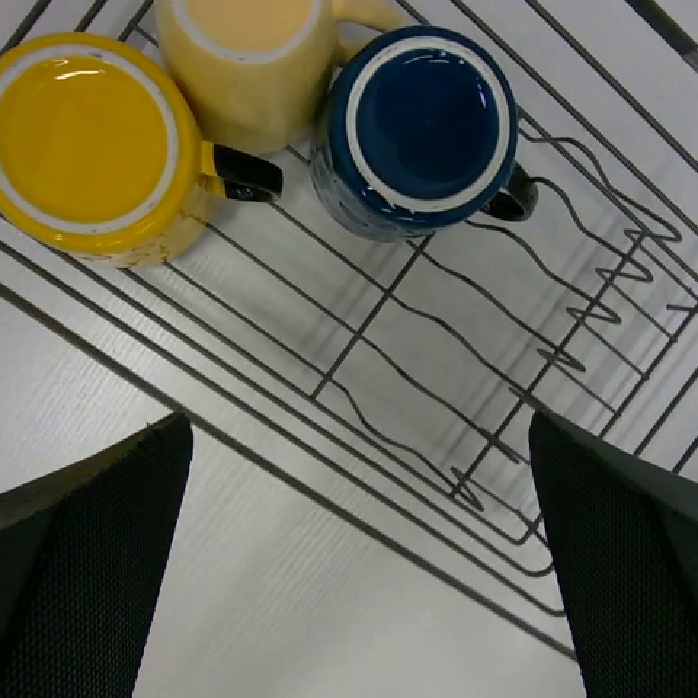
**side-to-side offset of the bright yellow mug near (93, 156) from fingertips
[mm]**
left: 100

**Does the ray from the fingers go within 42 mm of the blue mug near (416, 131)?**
yes

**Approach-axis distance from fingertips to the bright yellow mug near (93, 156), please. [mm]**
113

